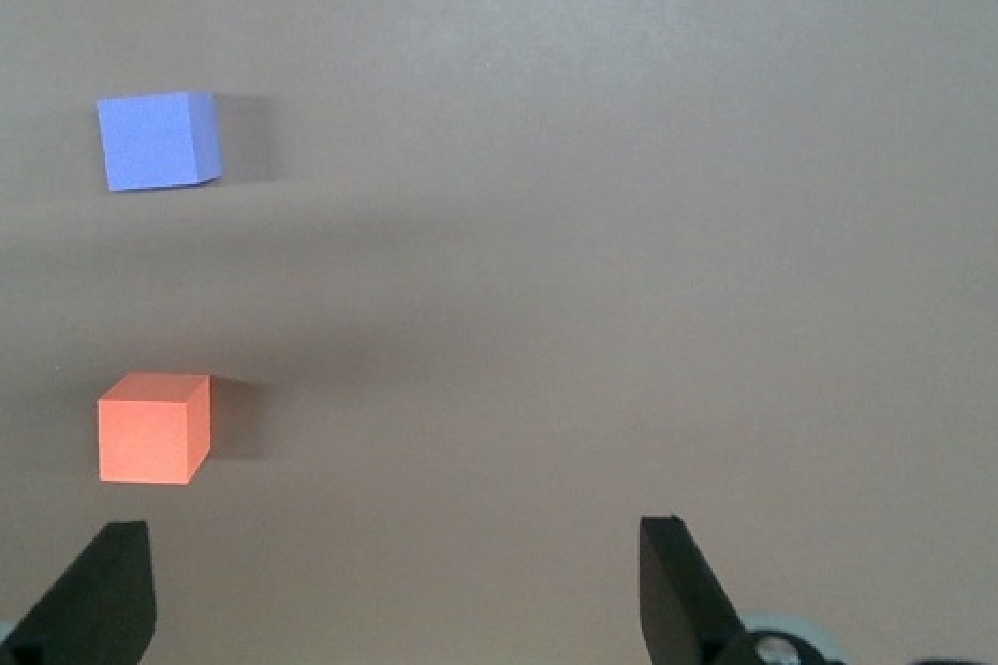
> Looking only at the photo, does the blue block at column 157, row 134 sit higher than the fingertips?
Yes.
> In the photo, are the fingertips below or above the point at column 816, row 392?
In the photo, the fingertips are below the point at column 816, row 392.
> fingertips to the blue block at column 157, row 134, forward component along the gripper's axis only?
I'd say 38 cm.
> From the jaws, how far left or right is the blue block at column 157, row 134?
Probably 18 cm to the left.
